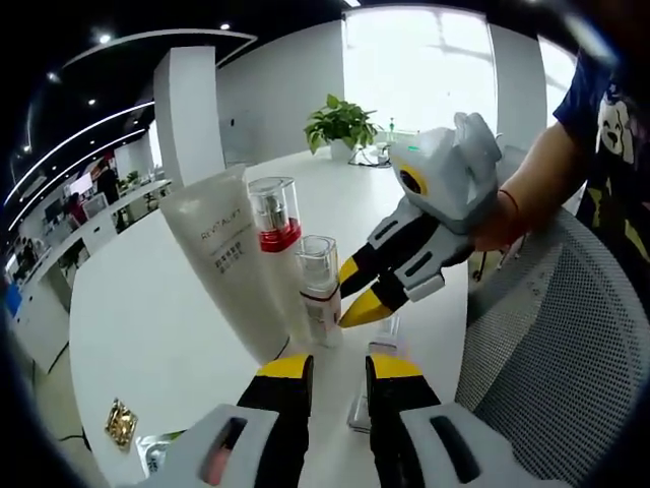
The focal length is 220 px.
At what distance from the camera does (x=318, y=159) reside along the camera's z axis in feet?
3.86

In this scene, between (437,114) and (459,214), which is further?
(437,114)

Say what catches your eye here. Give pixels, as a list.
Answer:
- gold wrapper [121,422]
- mesh chair [548,346]

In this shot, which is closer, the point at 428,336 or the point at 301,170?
the point at 428,336

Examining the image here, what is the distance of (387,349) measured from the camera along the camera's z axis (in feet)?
0.59

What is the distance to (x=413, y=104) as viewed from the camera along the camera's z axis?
172.8 centimetres

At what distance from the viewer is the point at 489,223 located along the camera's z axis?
0.500ft

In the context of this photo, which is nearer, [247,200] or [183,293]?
[247,200]

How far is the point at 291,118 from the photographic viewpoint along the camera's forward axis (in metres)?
2.34

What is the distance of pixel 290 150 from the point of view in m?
2.62

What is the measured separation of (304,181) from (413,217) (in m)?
0.65

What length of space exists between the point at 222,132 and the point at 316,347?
3.83 metres

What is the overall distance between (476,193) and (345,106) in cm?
111.2

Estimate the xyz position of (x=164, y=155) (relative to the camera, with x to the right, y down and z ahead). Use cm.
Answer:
(-226.9, -135.1, 192.2)

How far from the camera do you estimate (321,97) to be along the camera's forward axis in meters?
2.05

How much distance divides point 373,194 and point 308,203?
19.1cm

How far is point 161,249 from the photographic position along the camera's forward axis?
16.56 inches

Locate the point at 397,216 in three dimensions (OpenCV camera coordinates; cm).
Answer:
(6.0, -3.9, 19.7)
